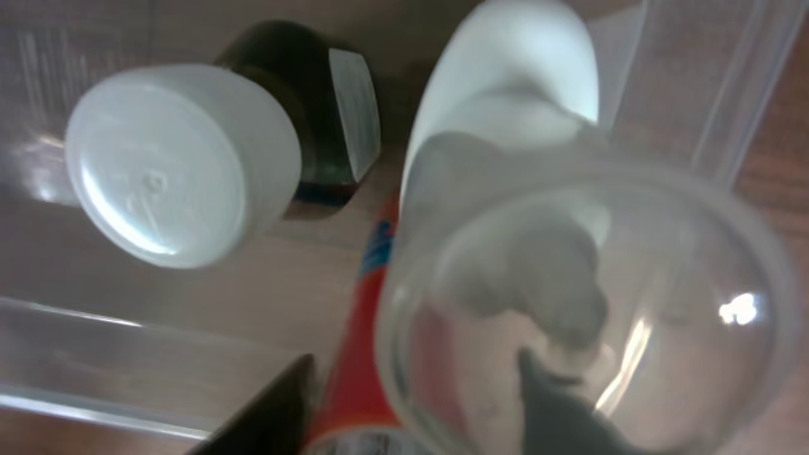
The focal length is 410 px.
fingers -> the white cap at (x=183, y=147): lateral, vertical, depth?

1 inch left; 2 inches up; 1 inch back

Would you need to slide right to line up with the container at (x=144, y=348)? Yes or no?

no

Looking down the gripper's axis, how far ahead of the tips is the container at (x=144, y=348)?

approx. 4 inches

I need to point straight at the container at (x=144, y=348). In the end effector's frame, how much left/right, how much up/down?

5 inches left, then 3 inches down

